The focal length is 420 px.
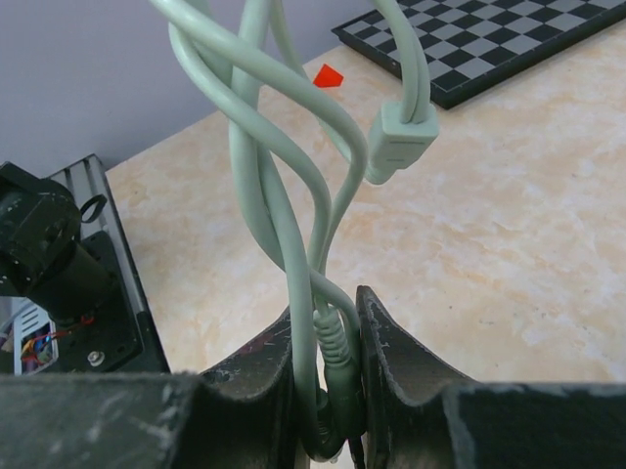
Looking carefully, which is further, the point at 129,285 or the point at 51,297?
the point at 129,285

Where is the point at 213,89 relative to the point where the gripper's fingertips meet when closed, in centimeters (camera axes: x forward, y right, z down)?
(-6.7, -2.8, -4.9)

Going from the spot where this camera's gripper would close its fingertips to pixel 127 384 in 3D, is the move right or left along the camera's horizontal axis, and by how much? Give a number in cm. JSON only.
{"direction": "left", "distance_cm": 2.5}

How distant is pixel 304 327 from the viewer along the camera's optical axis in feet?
0.313

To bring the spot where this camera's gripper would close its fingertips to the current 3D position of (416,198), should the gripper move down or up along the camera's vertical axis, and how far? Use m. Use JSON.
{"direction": "up", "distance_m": 0.057}

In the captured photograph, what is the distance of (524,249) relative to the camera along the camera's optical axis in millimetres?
340

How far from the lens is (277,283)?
399 mm

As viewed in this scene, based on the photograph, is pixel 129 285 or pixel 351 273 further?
pixel 129 285

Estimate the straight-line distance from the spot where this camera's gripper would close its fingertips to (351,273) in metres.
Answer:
0.234

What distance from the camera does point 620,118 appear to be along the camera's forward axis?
1.324ft

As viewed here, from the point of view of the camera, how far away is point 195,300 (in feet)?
1.366

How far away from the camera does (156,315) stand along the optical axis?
1.374 ft

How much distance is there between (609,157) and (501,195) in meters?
0.110

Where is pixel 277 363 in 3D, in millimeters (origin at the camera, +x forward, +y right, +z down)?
(83, -7, 25)

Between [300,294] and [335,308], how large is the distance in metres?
0.020

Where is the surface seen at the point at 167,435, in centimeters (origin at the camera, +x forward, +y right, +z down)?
(3.3, -1.1, 1.5)

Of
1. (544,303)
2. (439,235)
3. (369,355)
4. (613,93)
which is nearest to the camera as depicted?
(369,355)

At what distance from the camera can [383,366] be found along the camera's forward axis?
0.080 meters

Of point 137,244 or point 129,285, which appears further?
point 137,244

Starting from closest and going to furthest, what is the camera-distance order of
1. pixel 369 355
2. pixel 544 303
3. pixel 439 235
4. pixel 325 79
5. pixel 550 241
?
1. pixel 369 355
2. pixel 544 303
3. pixel 550 241
4. pixel 439 235
5. pixel 325 79

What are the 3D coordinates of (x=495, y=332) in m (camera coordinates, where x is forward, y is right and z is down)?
(0.303, 0.136, 0.073)

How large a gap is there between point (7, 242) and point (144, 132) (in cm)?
39.8

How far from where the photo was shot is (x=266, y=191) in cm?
9.2

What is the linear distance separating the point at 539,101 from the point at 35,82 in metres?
0.643

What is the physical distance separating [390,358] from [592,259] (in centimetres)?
30.9

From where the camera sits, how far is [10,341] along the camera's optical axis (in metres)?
0.454

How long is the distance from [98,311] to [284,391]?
421mm
